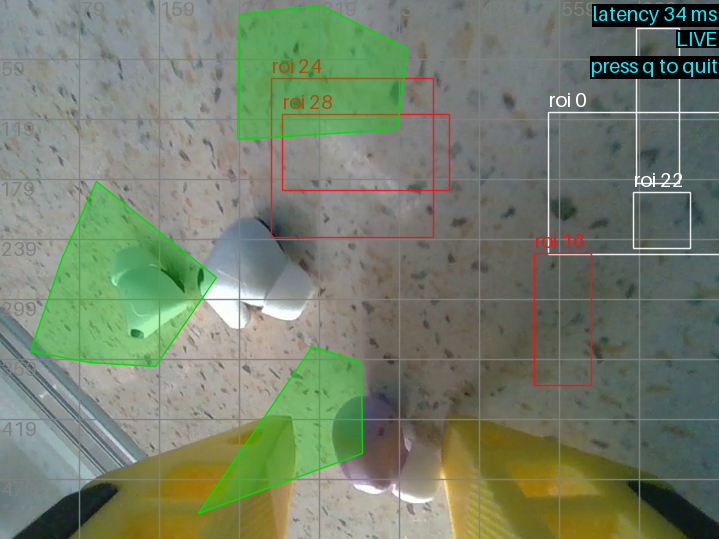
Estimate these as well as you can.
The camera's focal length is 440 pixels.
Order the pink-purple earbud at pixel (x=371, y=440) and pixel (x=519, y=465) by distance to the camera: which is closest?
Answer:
Pixel (x=519, y=465)
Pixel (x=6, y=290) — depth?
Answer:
185 mm
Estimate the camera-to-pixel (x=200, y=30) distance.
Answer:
81 mm
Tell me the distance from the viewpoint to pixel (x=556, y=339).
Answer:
73 mm
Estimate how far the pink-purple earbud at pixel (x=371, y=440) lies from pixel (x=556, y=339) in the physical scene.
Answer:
42 mm
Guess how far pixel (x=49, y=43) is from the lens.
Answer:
103 mm
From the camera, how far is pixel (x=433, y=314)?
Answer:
83 mm
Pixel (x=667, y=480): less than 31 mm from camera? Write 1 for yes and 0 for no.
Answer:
0
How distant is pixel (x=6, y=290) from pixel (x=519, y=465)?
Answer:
212 mm
